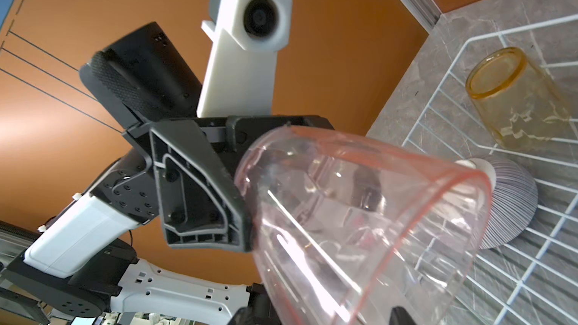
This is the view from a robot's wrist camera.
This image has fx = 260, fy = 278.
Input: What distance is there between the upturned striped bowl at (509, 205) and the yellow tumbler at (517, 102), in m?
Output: 0.106 m
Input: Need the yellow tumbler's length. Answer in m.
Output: 0.113 m
